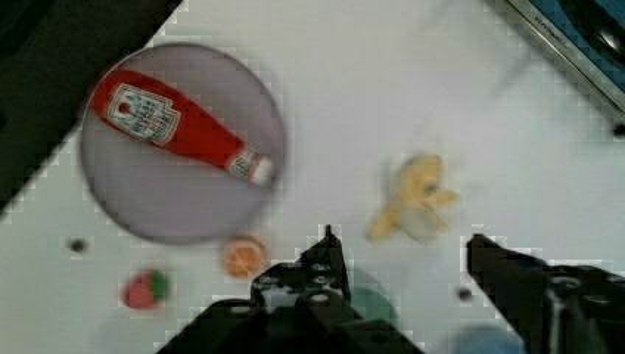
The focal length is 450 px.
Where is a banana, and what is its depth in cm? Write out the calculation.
Location: (417, 195)
Edge pixels: (386, 189), (442, 215)
Span in pixels = sqrt((442 - 386)^2 + (215 - 189)^2) = 62 px
Physical span ≈ 7.9 cm
Distance from the camera = focal length * physical span / span in pixels = 450 * 7.9 / 62 = 57.3 cm
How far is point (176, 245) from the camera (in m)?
0.577
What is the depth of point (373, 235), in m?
0.580
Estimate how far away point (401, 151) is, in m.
0.582
